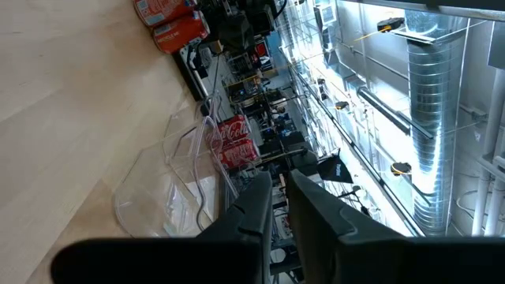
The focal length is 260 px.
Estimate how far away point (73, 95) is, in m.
0.280
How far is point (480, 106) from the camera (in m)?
2.511
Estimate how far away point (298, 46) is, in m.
4.827
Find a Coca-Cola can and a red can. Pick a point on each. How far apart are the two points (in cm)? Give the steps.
Coca-Cola can: pixel (239, 154), depth ≈ 69.3 cm
Red can: pixel (162, 16), depth ≈ 53.5 cm
Gap across the image ≈ 33.4 cm
Depth gap = 69.3 − 53.5 = 15.8 cm
Distance = √(gap across the image² + depth gap²) = √(33.4² + 15.8²) = 36.9 cm
